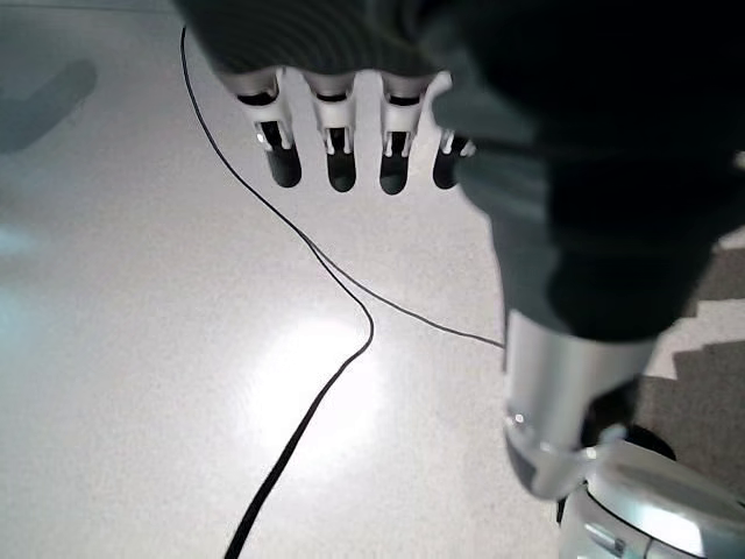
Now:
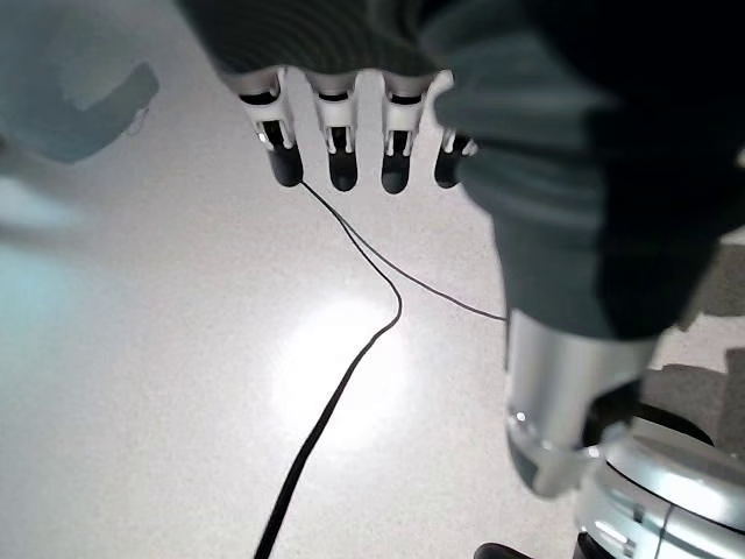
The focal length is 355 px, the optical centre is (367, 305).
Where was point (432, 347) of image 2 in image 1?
[401, 368]
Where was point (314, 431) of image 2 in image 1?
[283, 463]
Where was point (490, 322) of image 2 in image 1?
[459, 339]
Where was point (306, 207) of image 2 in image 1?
[271, 228]
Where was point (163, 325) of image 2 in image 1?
[117, 357]
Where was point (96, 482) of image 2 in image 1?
[44, 533]
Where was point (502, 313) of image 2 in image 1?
[468, 331]
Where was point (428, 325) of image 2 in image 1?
[397, 346]
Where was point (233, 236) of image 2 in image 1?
[192, 261]
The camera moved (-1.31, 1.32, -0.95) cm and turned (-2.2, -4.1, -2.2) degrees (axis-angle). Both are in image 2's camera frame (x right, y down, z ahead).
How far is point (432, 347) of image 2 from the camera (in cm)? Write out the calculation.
Match in image 1: (401, 368)
Lens distortion: small
Without the rotation = (401, 368) rotated by (2.2, 4.1, 2.2) degrees = (424, 356)
Disparity in y = 356 - 347 = 9 px, too small to triangulate
Depth ≈ 57.6 cm
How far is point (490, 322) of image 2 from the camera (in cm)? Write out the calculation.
Match in image 1: (459, 339)
Lens distortion: small
Without the rotation = (459, 339) rotated by (2.2, 4.1, 2.2) degrees = (485, 330)
Disparity in y = 330 - 322 = 8 px, too small to triangulate
Depth ≈ 56.4 cm
